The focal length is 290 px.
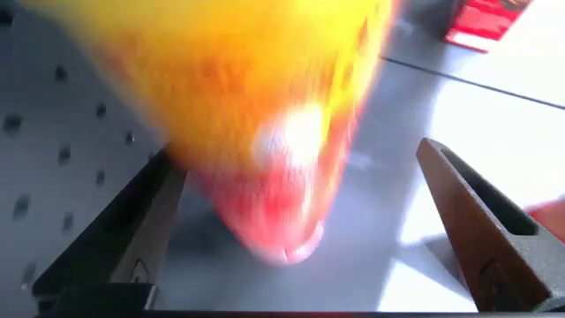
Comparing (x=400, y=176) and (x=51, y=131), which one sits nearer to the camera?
(x=51, y=131)

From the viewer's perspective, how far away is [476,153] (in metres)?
0.249

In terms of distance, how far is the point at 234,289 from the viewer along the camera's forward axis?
19.8 centimetres

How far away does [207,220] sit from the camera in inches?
8.69

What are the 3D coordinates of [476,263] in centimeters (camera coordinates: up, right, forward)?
(-3.1, 5.9, 8.7)

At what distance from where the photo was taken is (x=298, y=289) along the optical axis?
0.199m

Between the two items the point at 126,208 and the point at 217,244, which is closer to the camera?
the point at 126,208

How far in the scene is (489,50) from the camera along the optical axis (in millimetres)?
303

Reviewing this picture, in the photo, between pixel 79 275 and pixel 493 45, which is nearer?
pixel 79 275

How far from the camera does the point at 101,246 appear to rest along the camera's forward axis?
7.4cm

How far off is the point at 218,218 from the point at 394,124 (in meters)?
0.177

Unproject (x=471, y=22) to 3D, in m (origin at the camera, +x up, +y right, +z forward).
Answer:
(0.140, 0.189, 0.284)

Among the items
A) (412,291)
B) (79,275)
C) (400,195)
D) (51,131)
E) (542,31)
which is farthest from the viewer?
(542,31)

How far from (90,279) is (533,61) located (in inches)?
16.26

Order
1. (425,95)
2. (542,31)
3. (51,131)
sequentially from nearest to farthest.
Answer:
(51,131), (425,95), (542,31)

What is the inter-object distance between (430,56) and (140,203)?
0.323m

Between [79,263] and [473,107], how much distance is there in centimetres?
32.0

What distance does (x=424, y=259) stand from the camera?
20.8cm

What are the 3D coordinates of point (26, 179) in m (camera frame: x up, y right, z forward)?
(-0.007, -0.098, 0.108)

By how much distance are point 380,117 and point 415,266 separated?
5.21 inches

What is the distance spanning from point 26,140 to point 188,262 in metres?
0.133

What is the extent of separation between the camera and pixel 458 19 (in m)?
0.288

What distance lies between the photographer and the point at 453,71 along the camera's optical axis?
296 millimetres
